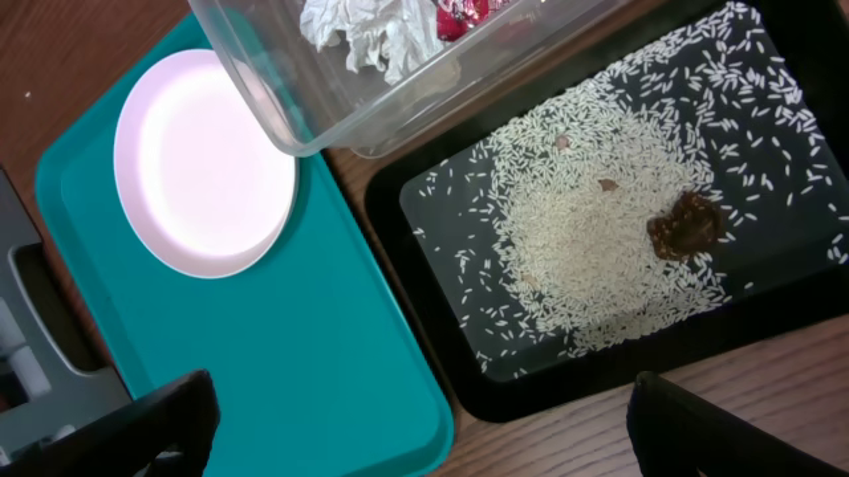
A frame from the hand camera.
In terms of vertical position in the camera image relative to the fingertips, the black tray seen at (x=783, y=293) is further up.
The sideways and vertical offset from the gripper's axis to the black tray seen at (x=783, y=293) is 21.6 cm right and 6.5 cm down.
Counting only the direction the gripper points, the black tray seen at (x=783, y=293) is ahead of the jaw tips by 14.8 cm.
